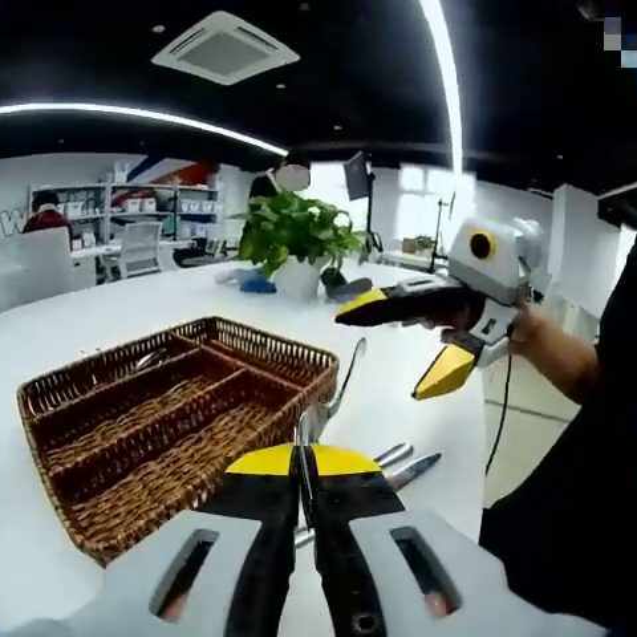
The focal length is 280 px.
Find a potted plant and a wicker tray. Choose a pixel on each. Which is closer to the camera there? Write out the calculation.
Potted plant: at (293, 235), depth ~ 70.0 cm
Wicker tray: at (130, 447), depth ~ 19.8 cm
Comparison: 19.8 < 70.0
Closer to the camera: wicker tray
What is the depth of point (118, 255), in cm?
229.3
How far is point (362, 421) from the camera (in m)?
0.312
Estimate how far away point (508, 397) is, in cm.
149.6
